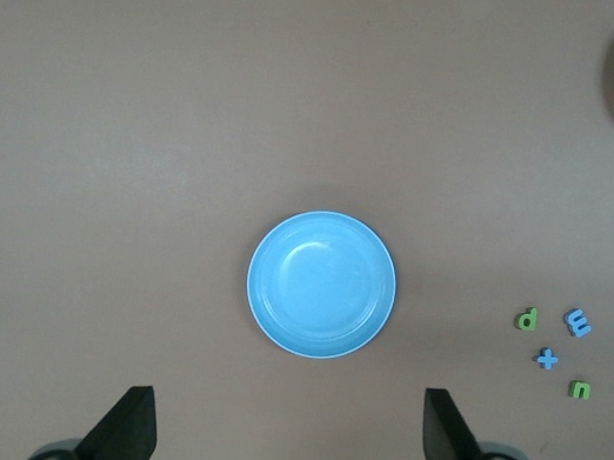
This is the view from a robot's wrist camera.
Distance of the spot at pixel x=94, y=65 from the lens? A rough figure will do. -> 25 inches.
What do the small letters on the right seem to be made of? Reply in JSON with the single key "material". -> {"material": "plastic"}
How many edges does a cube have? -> Twelve edges
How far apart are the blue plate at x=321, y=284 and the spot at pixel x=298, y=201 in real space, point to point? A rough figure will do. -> 5 inches.
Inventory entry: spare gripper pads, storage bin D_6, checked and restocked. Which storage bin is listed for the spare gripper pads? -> The spare gripper pads are listed in storage bin D_6.
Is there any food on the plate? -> No, the plate is empty.
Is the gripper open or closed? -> The gripper is open, with its two fingers spread well apart.
